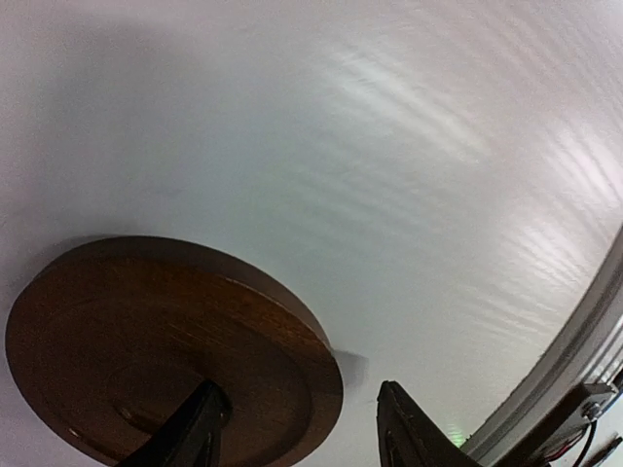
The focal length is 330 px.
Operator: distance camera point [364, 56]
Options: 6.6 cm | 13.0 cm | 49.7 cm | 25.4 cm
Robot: 6.6 cm
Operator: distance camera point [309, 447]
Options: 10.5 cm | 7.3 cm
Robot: 10.5 cm
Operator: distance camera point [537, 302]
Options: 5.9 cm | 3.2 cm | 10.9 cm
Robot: 10.9 cm
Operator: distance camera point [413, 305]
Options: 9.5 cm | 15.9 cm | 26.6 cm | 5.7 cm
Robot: 9.5 cm
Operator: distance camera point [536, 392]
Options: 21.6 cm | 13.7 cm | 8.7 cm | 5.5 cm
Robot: 13.7 cm
